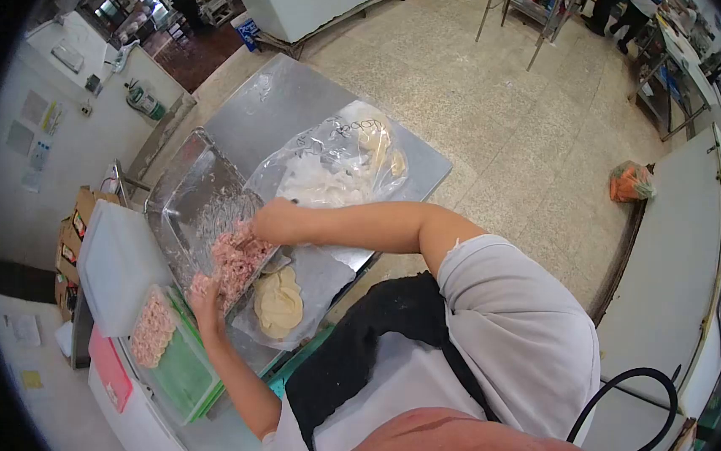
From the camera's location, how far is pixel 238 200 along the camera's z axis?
621 millimetres

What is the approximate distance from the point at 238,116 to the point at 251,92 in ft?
0.313

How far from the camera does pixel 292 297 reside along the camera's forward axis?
0.540 m

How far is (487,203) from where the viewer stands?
1.348 metres

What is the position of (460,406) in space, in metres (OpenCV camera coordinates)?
(0.068, 0.128, 0.140)

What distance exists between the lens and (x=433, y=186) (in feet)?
1.868

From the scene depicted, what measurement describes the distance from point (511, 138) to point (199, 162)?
1.669 meters

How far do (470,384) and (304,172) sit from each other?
481 millimetres

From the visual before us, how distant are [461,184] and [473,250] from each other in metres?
1.261

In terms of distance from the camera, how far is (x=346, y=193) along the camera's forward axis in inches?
20.64

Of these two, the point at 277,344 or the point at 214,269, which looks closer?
the point at 277,344

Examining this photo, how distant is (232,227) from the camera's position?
0.609 meters

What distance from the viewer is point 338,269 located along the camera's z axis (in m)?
0.554

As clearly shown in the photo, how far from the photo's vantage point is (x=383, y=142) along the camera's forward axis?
0.498m

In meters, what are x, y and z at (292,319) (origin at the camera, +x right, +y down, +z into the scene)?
(-0.150, 0.203, 0.527)

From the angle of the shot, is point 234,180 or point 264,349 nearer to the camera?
point 264,349

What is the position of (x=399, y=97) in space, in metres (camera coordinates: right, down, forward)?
(0.250, -0.850, 1.569)

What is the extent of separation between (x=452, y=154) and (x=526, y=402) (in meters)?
1.480

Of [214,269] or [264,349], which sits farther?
[214,269]

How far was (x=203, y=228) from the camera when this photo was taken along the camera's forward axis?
624mm

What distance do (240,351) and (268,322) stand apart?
0.440 ft
